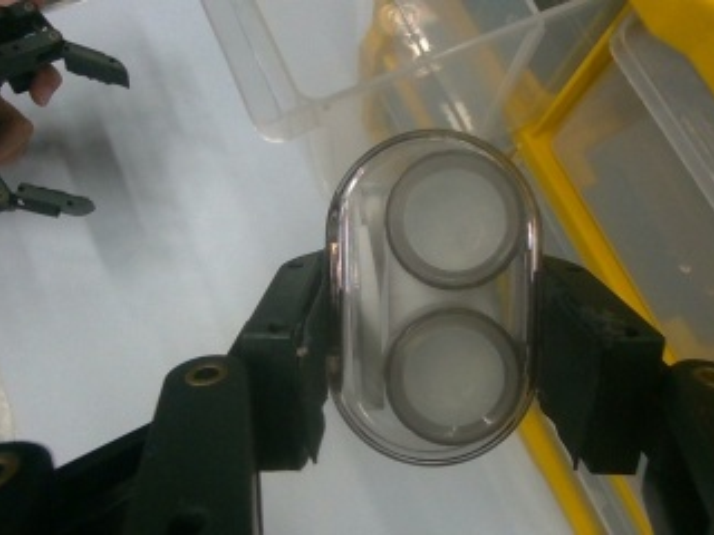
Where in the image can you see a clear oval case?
[433, 297]

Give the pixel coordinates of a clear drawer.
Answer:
(355,67)

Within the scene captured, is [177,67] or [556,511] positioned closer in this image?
[556,511]

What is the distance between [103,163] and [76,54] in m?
0.11

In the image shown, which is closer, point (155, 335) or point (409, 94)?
point (409, 94)

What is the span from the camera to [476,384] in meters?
0.08

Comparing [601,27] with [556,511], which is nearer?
[601,27]

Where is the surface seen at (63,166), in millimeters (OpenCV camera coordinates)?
(-253, -88, 429)

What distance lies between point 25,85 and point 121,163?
0.09 metres

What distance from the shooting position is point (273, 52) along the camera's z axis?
11.8 cm

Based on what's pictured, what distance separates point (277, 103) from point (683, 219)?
5.00 inches

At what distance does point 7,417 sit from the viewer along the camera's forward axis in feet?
1.46

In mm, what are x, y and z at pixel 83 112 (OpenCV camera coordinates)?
(-242, -138, 440)

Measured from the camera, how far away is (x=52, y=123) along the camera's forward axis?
438 millimetres

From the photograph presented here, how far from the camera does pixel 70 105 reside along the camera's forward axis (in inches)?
17.38

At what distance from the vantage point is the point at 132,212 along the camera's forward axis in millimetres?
419

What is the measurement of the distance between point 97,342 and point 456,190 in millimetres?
394

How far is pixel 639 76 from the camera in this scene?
0.12 m

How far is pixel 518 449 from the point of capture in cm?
37.3
